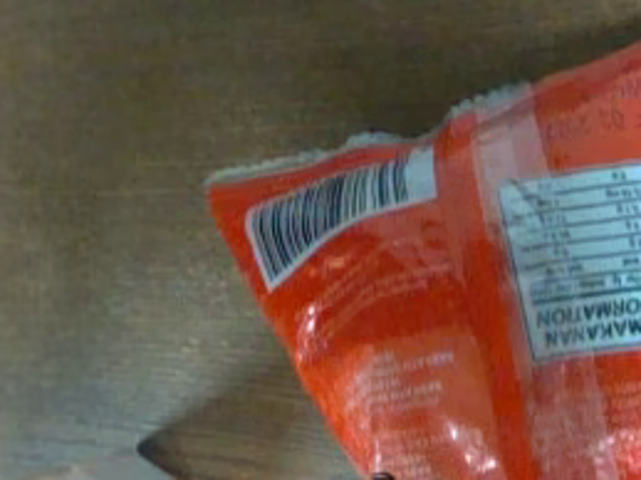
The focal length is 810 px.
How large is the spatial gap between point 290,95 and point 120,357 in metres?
0.09

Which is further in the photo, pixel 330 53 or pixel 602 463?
pixel 330 53

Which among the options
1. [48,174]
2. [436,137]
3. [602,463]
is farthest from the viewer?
[48,174]

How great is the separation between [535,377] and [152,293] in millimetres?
131

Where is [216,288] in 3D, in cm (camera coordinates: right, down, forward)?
(-2.7, 1.3, 21.7)

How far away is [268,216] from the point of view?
0.16 metres

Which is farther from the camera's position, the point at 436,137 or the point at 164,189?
the point at 164,189

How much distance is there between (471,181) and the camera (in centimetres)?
13.7

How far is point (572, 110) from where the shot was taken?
13.8 centimetres

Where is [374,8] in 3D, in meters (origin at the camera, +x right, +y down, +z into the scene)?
(0.014, -0.056, 0.192)

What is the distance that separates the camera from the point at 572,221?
0.13 m

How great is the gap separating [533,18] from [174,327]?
12.4 centimetres

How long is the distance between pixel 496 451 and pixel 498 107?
0.06 metres

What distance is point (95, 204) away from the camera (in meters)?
0.24

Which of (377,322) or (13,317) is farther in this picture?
(13,317)

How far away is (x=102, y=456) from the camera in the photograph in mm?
219

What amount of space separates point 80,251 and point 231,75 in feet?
0.24

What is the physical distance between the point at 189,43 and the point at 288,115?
3.9cm

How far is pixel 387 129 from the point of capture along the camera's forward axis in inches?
7.48

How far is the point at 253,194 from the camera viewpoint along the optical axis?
0.17 m

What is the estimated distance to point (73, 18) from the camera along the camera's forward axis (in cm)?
24.7

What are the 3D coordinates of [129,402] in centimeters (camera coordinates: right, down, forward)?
(-5.2, 4.5, 23.3)

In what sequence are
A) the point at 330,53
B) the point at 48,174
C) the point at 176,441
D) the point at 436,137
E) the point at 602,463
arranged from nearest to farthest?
the point at 602,463 < the point at 436,137 < the point at 330,53 < the point at 176,441 < the point at 48,174
